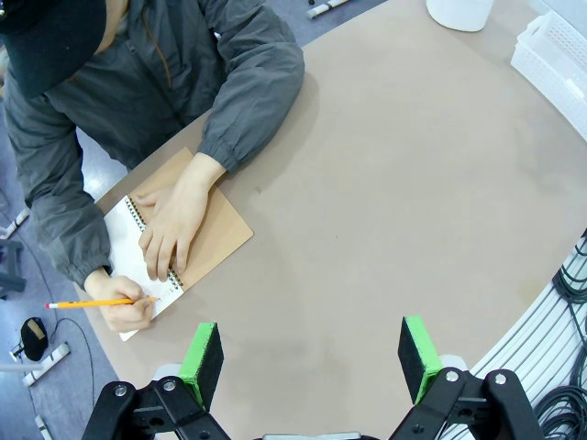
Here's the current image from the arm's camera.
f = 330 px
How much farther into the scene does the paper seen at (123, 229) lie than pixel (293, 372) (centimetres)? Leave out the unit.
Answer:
9.1
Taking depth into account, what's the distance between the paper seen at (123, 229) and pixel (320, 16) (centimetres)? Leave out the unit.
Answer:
181.9
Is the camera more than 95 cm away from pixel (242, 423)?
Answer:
no
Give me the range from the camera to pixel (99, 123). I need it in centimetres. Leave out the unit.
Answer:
50.3
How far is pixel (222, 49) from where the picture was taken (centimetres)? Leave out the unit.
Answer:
48.8
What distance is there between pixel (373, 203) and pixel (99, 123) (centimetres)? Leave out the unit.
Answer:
48.5
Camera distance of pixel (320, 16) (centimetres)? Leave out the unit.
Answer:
173.6
